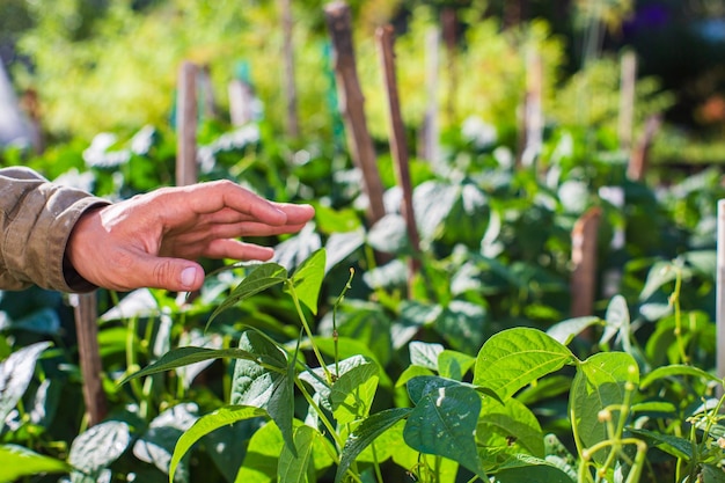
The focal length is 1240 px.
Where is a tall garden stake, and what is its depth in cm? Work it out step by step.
Location: (400, 146)
Opposite edges: (383, 28), (411, 294)
Size in pixels = √((411 - 383)² + (294 - 28)²) = 267 px
True size ≈ 55.0 cm
Depth = focal length × true size / size in pixels = 1240 × 55.0 / 267 = 255.4 cm
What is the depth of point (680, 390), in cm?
196.9
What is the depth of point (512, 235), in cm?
280.8
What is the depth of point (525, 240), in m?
2.721
